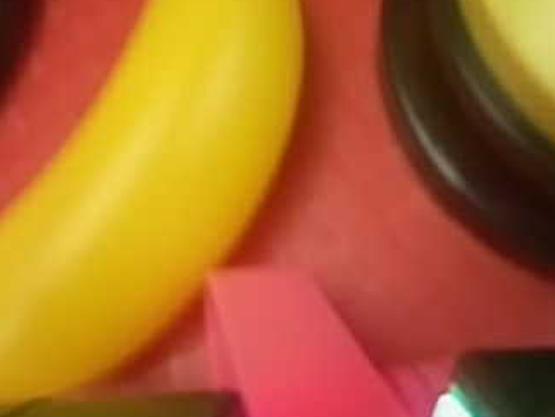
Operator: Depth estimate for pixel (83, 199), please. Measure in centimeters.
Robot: It's about 7.9 cm away.
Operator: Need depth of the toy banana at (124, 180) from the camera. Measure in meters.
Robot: Around 0.079 m.
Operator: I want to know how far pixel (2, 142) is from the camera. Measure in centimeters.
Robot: Roughly 10.6 cm.
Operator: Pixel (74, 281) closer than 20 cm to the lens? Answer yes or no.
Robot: yes
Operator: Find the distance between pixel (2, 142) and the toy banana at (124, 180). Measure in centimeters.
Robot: Roughly 4.0 cm.
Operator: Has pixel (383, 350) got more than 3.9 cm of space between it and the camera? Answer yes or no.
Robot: yes
